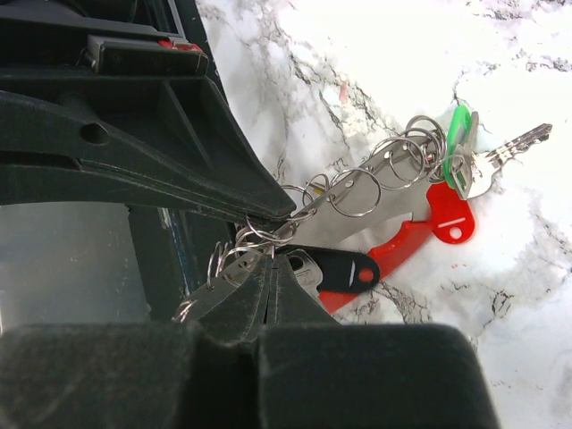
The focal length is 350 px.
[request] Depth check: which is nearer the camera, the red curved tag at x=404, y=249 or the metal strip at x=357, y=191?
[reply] metal strip
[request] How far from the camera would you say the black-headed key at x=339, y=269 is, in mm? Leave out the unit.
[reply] 189
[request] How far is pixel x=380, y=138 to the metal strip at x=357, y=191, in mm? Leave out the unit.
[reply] 64
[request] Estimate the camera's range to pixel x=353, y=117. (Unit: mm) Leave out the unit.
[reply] 226
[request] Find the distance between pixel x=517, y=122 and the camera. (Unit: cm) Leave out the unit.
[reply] 17.6
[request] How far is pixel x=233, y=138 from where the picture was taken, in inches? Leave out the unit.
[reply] 6.4
